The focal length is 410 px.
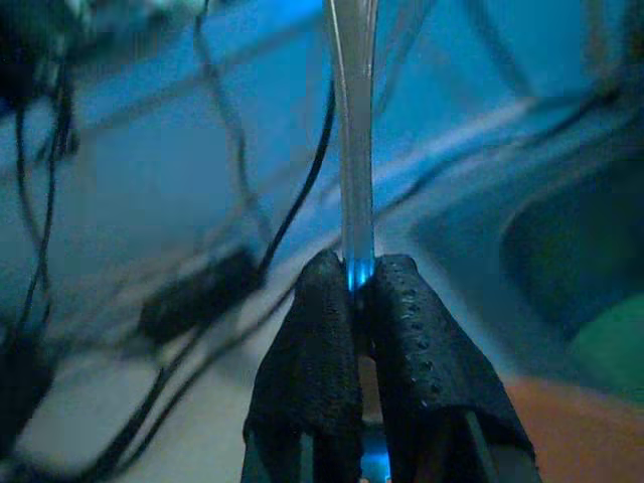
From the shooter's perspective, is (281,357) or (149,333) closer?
(281,357)

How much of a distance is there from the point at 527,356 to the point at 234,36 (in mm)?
326

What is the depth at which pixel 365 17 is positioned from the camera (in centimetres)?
7.7

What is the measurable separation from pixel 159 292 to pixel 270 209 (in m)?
0.15

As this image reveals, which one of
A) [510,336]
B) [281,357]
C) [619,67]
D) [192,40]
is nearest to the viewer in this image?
[281,357]

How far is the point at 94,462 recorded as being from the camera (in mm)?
300

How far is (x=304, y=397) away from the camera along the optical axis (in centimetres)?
5.8

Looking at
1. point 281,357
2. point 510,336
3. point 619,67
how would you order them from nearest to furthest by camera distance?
point 281,357
point 510,336
point 619,67

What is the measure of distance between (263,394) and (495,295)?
0.27 m

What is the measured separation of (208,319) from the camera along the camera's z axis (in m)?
0.40

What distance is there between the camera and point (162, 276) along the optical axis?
43.7 cm

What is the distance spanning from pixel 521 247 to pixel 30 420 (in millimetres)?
476

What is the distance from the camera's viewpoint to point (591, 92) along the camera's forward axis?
1.363ft

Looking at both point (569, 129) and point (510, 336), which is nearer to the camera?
point (510, 336)

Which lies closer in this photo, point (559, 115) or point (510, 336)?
point (510, 336)

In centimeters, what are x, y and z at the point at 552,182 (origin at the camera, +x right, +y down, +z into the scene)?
(21.1, -6.1, 37.4)

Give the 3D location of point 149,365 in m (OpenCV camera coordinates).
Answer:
(-0.168, 0.111, 0.383)

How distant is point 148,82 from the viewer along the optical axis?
340mm

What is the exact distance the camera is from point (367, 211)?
9.1 cm

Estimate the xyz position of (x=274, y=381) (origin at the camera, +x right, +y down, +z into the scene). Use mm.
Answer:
(-8, 21, 62)

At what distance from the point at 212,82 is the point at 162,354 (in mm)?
258

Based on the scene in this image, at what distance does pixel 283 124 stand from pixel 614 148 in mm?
310

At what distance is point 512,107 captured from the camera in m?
0.42
